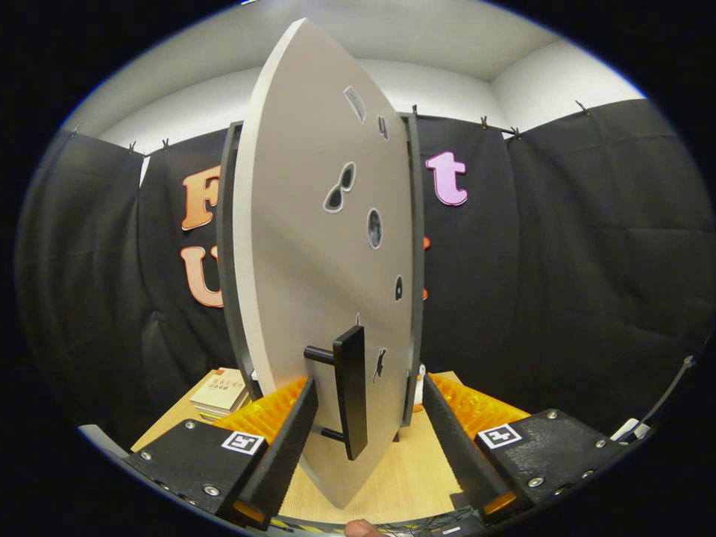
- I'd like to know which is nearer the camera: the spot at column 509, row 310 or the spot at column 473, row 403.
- Looks like the spot at column 473, row 403.
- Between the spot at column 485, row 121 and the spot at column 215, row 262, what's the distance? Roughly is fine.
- It comes to 1406 mm.
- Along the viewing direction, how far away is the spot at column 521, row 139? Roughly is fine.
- Estimated at 792 mm.
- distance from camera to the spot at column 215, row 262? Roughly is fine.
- Somewhere near 826 mm.
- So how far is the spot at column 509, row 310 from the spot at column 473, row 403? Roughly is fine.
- That's roughly 990 mm.
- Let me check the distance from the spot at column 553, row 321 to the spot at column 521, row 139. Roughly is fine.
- roughly 955 mm
